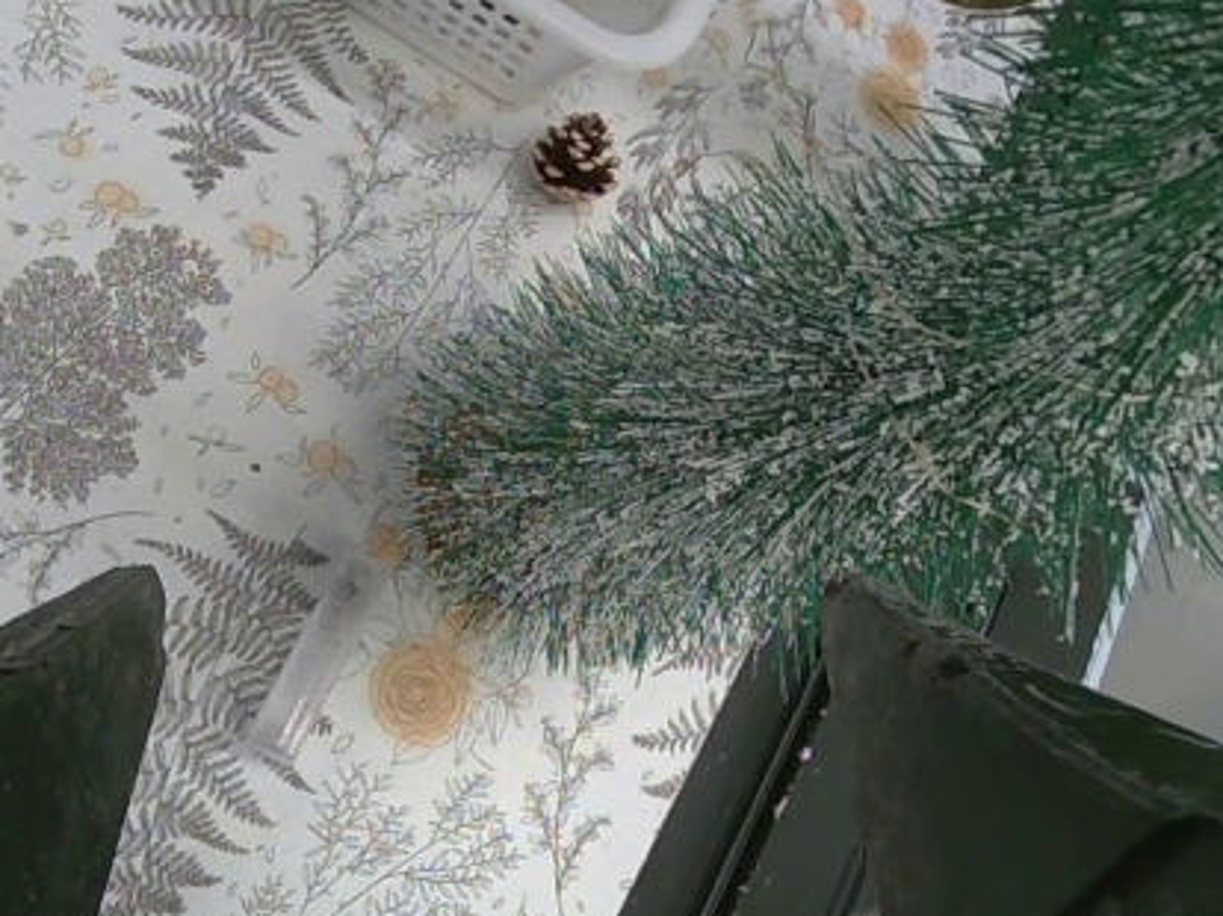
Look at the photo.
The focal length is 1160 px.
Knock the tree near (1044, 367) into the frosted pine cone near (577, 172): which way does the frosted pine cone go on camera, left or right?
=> Left.
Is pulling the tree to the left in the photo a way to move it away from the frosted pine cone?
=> No.
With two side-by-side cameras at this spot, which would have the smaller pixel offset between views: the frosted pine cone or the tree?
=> The frosted pine cone.
